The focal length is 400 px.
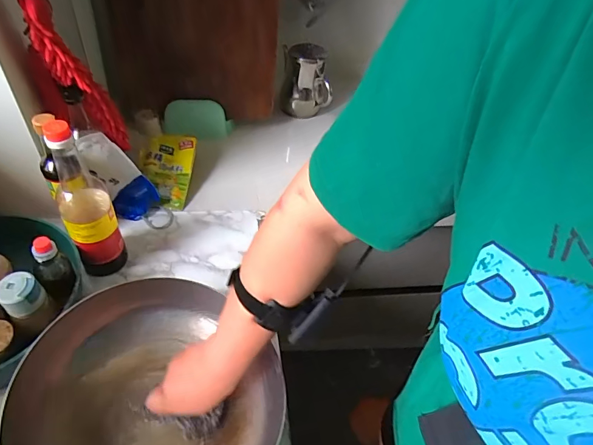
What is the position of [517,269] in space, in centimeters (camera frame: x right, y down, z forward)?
(10.7, 2.3, 20.5)

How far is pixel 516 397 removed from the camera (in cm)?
20.9

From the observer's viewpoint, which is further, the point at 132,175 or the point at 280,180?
the point at 280,180

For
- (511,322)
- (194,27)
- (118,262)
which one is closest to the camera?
(511,322)

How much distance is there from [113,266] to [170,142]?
1.033ft

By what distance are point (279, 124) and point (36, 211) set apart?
61.2 centimetres

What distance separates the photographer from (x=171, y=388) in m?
0.485

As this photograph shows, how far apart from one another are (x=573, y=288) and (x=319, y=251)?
22.8cm

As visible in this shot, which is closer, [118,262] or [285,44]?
[118,262]

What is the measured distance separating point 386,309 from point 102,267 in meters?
0.850

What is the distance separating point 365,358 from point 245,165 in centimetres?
86.6

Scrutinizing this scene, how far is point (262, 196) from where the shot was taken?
3.346ft

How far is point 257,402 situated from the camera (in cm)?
53.2

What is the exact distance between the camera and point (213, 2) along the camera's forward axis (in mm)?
889

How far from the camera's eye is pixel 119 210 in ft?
2.480

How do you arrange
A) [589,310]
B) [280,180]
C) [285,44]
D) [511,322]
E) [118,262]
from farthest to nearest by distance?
[285,44] → [280,180] → [118,262] → [511,322] → [589,310]

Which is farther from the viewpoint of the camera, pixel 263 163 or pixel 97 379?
pixel 263 163

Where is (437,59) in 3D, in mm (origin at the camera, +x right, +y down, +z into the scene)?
(75, -88, 224)

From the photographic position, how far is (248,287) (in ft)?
1.354

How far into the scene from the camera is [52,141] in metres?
0.491

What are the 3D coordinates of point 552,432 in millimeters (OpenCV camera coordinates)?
(118, 97, 196)

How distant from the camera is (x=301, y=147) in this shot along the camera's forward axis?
107.2cm

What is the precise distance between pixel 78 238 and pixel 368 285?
78.7 cm
